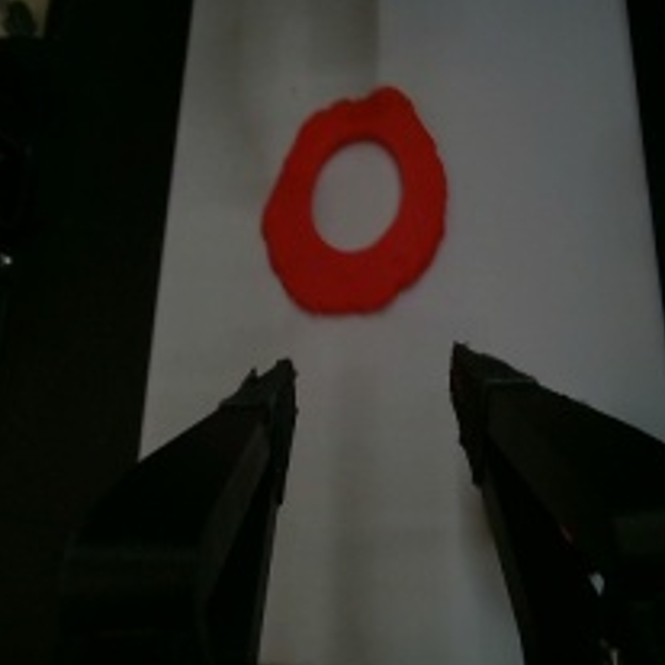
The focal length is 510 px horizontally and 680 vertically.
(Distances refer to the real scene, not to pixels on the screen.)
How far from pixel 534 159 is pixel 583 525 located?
0.754 feet

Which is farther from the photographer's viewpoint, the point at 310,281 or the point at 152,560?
the point at 310,281

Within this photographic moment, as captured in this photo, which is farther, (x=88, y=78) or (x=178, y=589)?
(x=88, y=78)

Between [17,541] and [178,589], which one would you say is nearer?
[178,589]

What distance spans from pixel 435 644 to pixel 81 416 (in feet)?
0.656

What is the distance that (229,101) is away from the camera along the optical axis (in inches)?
12.32

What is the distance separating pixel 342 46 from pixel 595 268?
179mm

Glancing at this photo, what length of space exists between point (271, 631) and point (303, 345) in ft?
0.342

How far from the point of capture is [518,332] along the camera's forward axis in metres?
0.252

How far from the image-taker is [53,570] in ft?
0.843

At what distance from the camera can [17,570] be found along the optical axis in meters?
0.260

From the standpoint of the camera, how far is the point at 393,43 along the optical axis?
30.7 centimetres

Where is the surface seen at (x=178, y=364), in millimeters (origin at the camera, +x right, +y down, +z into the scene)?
(-83, 13, 274)

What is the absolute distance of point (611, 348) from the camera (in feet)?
0.800

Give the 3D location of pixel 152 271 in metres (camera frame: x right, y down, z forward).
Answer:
(-0.102, -0.026, 0.291)

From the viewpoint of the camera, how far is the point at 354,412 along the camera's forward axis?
255 millimetres

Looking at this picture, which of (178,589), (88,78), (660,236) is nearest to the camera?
(178,589)

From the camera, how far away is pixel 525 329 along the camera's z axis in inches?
9.94

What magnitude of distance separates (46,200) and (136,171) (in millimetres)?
59

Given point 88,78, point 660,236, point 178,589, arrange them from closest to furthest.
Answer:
point 178,589 → point 660,236 → point 88,78

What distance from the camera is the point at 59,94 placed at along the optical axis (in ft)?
1.098

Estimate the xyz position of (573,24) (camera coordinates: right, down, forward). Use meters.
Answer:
(0.145, -0.139, 0.293)

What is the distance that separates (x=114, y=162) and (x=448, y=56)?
21.1 cm
